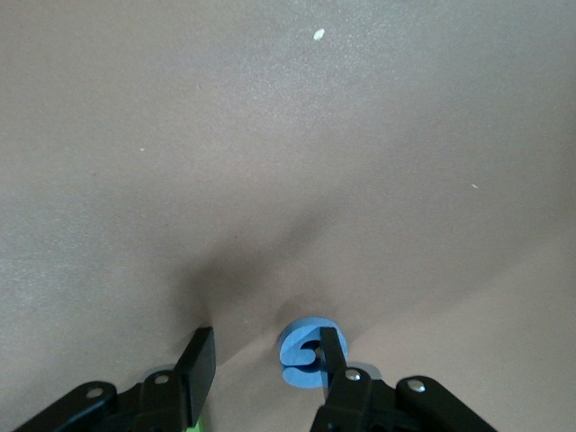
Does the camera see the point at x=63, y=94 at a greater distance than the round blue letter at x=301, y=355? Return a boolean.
false
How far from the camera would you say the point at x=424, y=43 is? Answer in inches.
5.8
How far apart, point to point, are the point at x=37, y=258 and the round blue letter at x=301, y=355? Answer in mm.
118
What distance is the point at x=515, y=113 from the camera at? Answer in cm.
16.0
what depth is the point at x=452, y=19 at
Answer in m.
0.148
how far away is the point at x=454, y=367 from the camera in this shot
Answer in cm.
17.9
